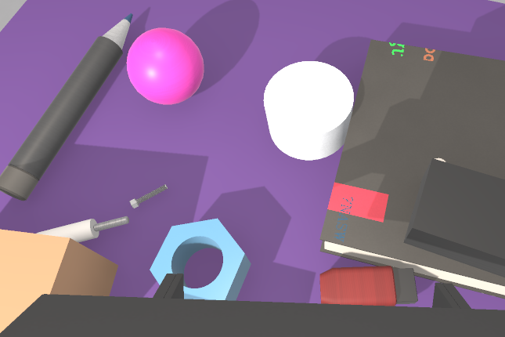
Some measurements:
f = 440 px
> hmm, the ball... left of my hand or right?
Left
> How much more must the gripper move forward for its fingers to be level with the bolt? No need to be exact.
4 inches
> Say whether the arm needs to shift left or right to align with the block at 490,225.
Right
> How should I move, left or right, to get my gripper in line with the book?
Right
